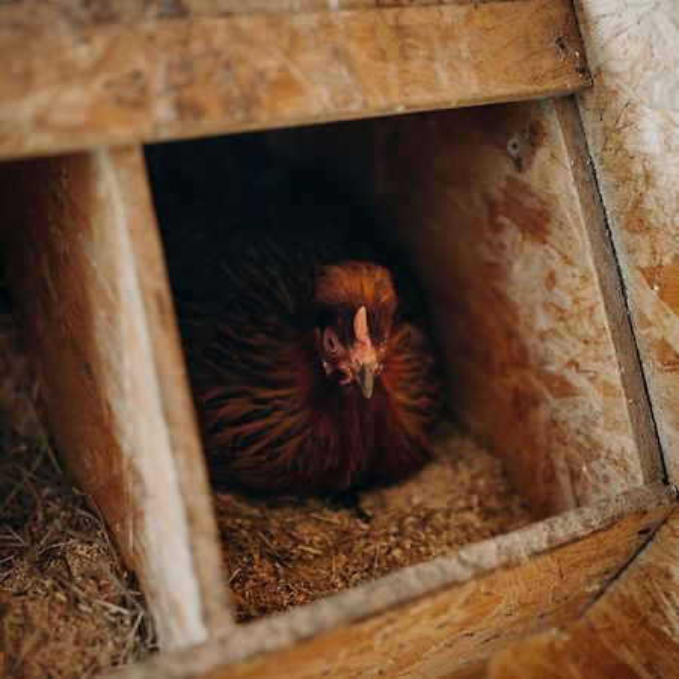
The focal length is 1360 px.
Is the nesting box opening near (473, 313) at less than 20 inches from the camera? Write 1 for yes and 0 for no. 0
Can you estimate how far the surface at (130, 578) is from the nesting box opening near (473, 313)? The nesting box opening near (473, 313) and the surface at (130, 578) sit about 13.3 inches from each other.
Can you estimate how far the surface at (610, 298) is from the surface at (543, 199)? The surface at (543, 199) and the surface at (610, 298) sit about 3.0 inches from each other.
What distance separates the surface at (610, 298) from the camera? Relative to the camera, the surface at (610, 298) sits at a depth of 33.8 inches.
